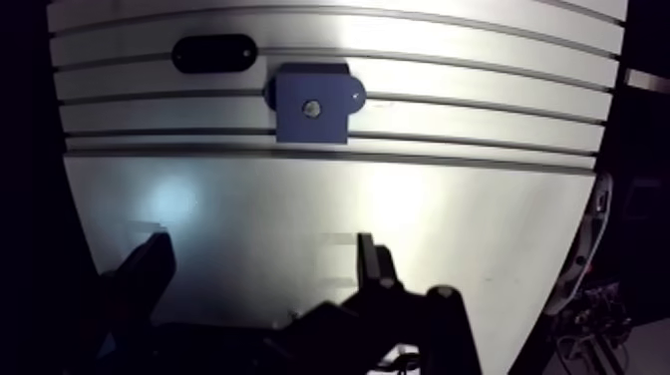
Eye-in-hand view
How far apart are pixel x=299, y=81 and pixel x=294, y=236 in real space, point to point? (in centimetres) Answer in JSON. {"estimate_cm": 23.5}
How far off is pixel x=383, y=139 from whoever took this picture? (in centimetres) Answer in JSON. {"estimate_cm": 46.8}
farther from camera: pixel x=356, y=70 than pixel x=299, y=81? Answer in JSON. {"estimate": true}
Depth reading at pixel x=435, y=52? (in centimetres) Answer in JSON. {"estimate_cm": 41.1}
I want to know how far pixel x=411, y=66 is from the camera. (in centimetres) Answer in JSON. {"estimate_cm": 42.0}
